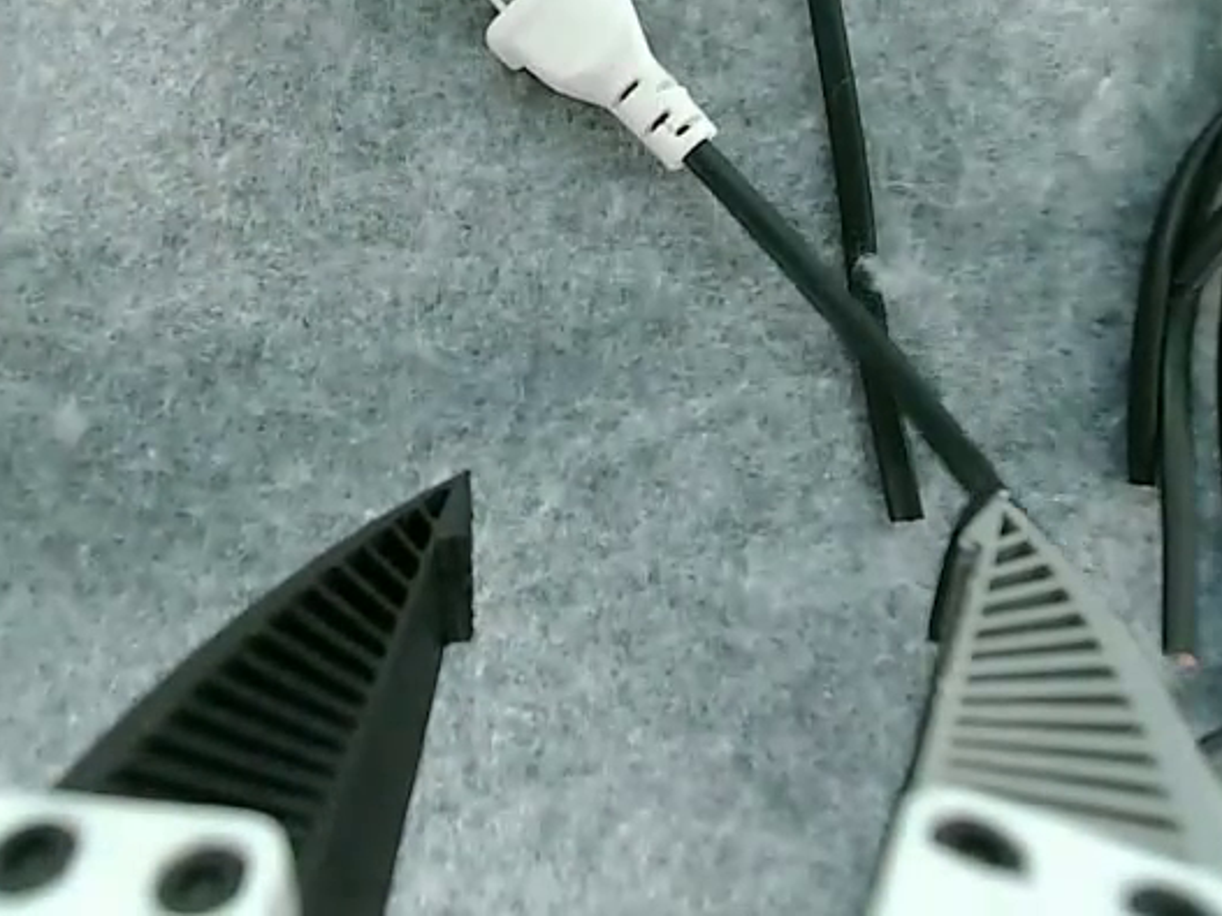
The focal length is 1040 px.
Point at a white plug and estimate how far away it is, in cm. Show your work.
Position in the image: (569, 28)
Endpoints: (537, 75), (637, 13)
Size in the image = sqrt((637 - 537)**2 + (75 - 13)**2) = 118 px
Actual size ~ 1.9 cm
Depth = focal length * actual size / size in the image = 1040 * 1.9 / 118 = 16.7 cm
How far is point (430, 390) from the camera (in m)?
0.175
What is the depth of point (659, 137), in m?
0.168
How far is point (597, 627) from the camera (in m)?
0.169
